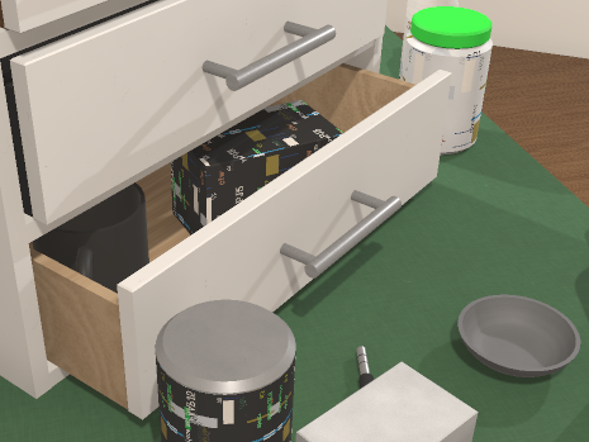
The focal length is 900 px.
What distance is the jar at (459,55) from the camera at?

81.7 cm.

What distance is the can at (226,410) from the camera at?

44.7 cm.

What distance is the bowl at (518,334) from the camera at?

64.8 cm.

